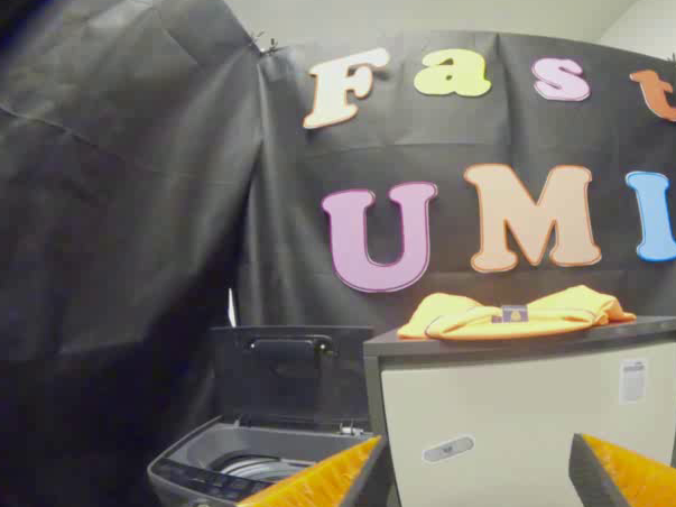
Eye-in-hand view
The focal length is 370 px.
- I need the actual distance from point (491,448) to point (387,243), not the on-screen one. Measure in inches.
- 25.9 inches
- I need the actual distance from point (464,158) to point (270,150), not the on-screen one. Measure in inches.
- 21.7 inches
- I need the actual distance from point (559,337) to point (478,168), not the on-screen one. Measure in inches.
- 24.4 inches
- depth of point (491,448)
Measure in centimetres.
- 31.5 centimetres
